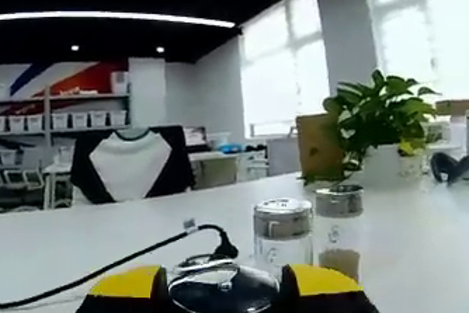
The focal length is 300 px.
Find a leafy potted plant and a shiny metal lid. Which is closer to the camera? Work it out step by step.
Leafy potted plant: at (378, 118), depth ≈ 83.3 cm
Shiny metal lid: at (278, 218), depth ≈ 24.1 cm
Comparison: 24.1 < 83.3
Closer: shiny metal lid
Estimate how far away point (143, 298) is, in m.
0.079
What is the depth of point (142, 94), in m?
5.042
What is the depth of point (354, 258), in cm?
28.1
